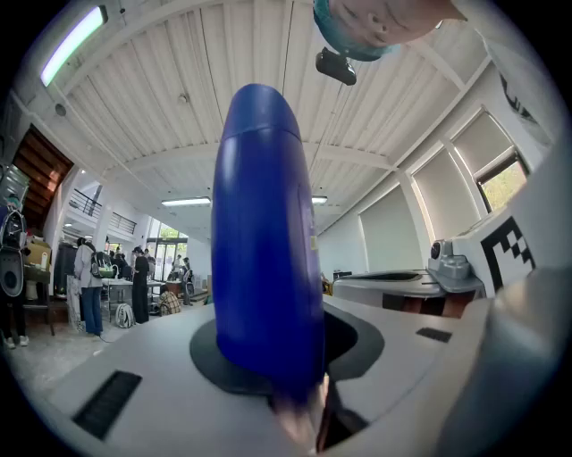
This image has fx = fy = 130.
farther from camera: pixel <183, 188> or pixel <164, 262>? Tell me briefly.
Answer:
Between pixel <183, 188> and pixel <164, 262>, the one lying at greater depth is pixel <164, 262>.
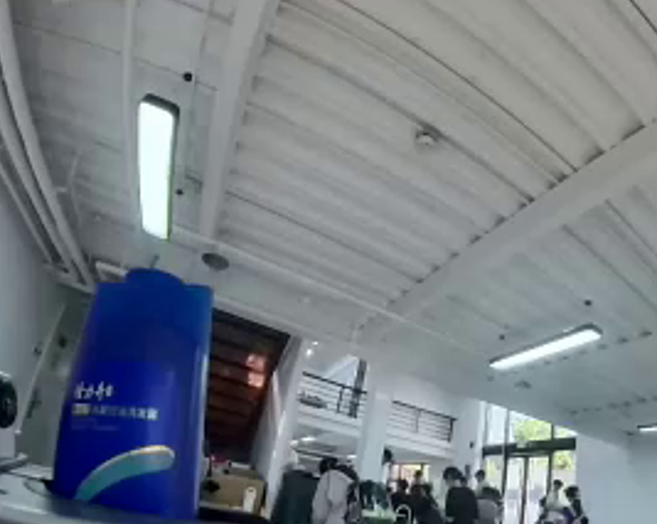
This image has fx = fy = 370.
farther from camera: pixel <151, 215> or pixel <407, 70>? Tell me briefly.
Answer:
Between pixel <151, 215> and pixel <407, 70>, the one lying at greater depth is pixel <151, 215>.
